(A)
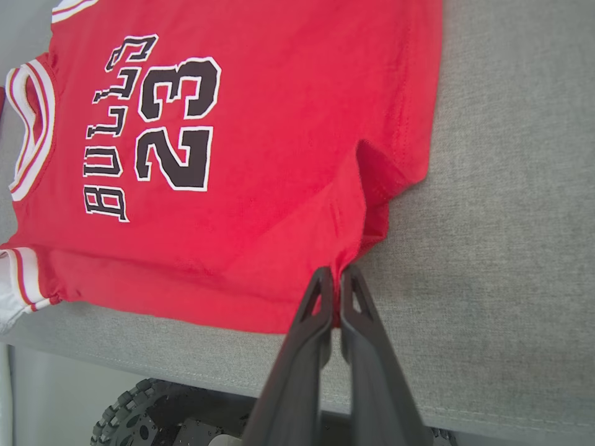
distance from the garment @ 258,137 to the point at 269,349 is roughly 0.12 metres
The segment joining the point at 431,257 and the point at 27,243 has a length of 0.37 metres.
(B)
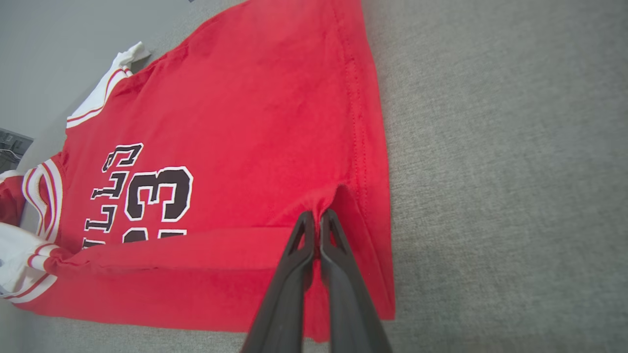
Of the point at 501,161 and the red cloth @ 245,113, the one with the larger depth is the red cloth @ 245,113.
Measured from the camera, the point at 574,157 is 0.09 metres away.
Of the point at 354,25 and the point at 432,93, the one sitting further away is the point at 354,25.
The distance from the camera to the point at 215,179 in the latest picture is 0.16 metres.
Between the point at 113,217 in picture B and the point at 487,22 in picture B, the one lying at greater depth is the point at 113,217 in picture B.
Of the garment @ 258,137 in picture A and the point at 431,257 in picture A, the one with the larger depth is the garment @ 258,137 in picture A.
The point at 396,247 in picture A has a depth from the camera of 0.14 metres.
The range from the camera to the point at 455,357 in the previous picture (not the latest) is 0.12 metres.
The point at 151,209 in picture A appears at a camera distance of 0.23 metres.
